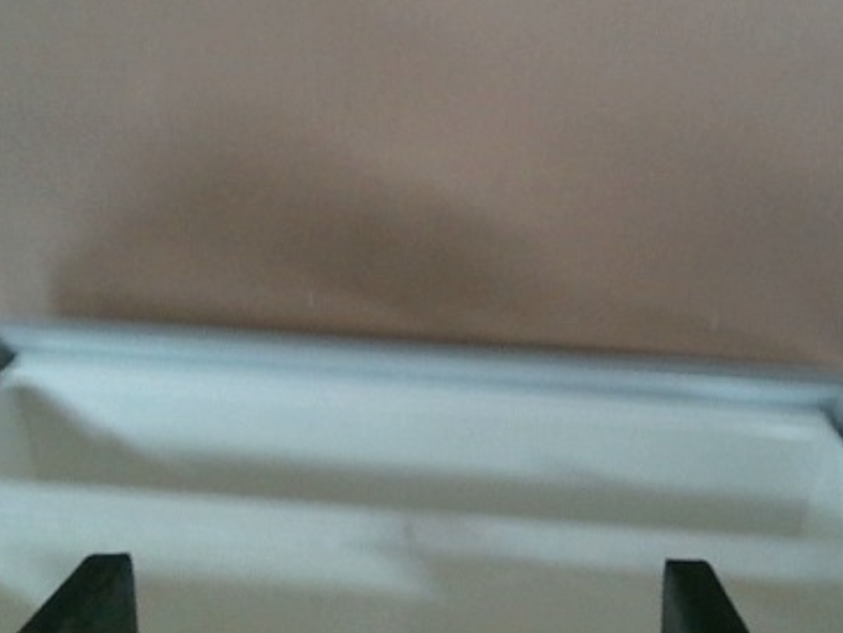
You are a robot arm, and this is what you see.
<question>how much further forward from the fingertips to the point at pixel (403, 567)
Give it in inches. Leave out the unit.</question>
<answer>1.4</answer>
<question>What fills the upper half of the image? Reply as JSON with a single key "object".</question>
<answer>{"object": "plain brown surface"}</answer>
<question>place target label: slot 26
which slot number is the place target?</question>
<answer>The place target is slot 26.</answer>
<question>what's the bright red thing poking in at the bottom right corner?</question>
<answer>It's black, not red.</answer>
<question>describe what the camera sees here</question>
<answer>A blurry close-up of a plain brown surface above a pale, recessed structure with a grey-blue rim, with two dark gripper fingers at the bottom edge.</answer>
